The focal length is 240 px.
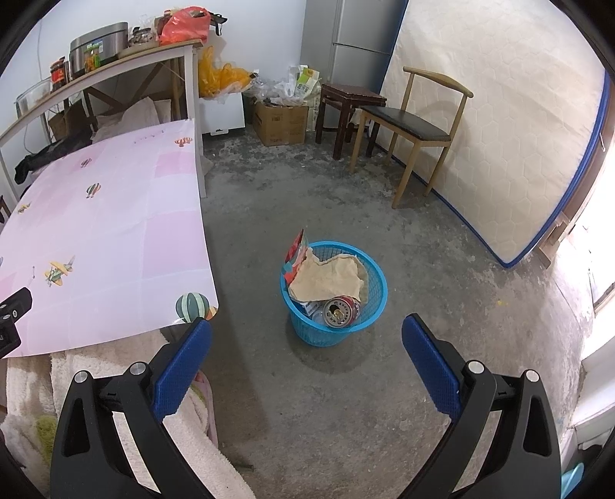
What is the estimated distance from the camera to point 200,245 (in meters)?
0.238

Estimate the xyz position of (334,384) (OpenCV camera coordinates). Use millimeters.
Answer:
(81, 364, 586)

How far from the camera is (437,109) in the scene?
1.080 meters

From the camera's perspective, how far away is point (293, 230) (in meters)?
0.959

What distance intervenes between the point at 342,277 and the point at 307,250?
106 millimetres

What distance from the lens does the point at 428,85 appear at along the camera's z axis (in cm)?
106.3

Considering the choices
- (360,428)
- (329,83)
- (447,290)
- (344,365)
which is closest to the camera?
(360,428)

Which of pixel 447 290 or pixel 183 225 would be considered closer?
pixel 183 225

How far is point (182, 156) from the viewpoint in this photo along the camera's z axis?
368mm

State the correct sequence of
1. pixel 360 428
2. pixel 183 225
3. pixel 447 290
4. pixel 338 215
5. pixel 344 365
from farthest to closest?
pixel 338 215 → pixel 447 290 → pixel 344 365 → pixel 360 428 → pixel 183 225

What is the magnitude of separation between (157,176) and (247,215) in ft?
2.229

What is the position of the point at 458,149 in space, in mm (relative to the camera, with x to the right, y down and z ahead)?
(877, -598, 1054)

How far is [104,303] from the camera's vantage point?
170 mm

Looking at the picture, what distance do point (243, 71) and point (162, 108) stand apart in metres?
0.804

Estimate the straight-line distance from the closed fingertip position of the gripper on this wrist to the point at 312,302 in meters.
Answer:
0.380

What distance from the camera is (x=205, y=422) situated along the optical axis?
41.2cm

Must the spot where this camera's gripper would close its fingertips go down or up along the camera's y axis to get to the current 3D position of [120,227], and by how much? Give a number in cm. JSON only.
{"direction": "up", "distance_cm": 7.2}

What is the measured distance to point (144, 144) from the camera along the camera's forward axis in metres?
0.408

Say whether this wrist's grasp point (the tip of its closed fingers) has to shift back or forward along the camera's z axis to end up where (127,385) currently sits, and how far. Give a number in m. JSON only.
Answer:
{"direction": "back", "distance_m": 0.077}

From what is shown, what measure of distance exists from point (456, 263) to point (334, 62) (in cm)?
154.9

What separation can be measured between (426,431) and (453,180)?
1.277m

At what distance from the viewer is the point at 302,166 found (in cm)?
131.8

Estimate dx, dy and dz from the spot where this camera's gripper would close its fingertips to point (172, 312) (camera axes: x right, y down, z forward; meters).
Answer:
(-0.117, 0.015, 0.050)

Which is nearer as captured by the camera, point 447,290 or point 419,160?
point 447,290

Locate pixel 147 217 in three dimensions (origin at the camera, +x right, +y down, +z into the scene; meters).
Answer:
(-0.202, -0.047, 0.254)

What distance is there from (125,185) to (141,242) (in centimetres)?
16.6
